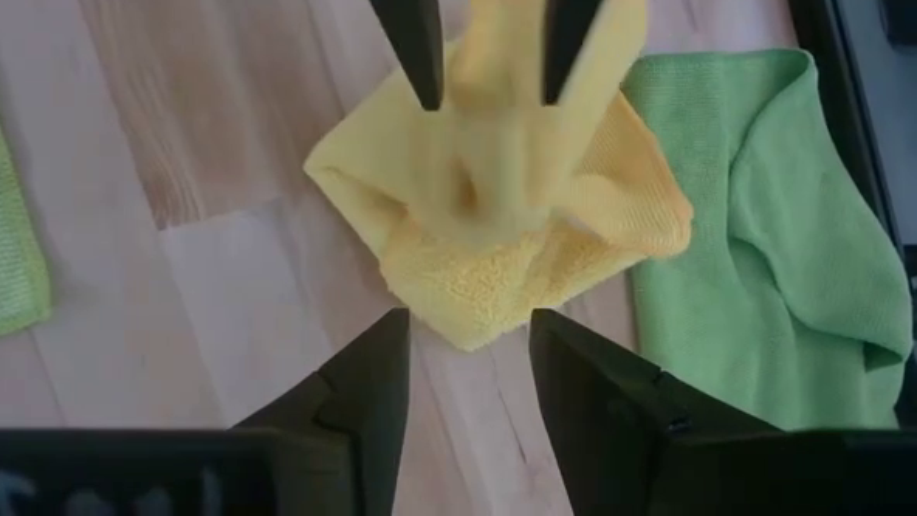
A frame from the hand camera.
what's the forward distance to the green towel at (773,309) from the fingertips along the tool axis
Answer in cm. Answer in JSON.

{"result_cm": 16.4}

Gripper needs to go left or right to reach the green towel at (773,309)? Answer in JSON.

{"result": "right"}

